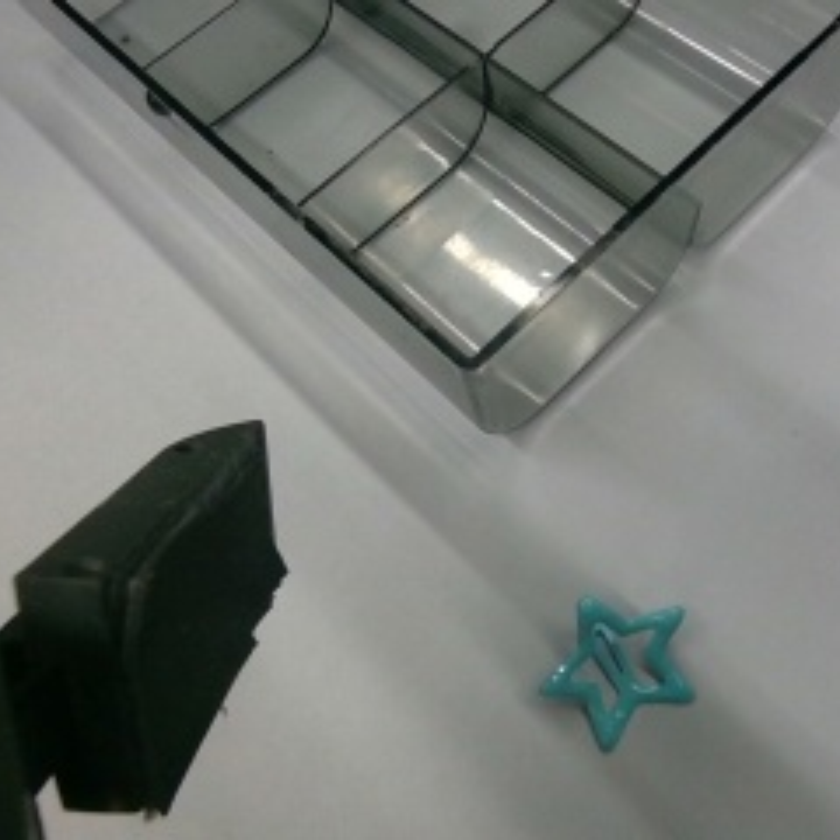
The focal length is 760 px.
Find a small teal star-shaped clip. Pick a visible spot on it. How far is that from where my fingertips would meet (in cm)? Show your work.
Where the fingertips would meet: pixel (562, 463), depth ≈ 11.2 cm
Small teal star-shaped clip: pixel (603, 628), depth ≈ 14.3 cm
Ahead = object depth - fingertip depth = 14.3 - 11.2 = 3.1 cm
Right of the fingertips ≈ 1.0 cm
Down from the fingertips ≈ 3.3 cm
Straight-line distance = √(ahead² + right² + down²) = √(3.1² + 1.0² + 3.3²) = 4.6 cm
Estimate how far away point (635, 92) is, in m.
0.192
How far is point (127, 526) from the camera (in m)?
0.069
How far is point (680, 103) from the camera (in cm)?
18.9
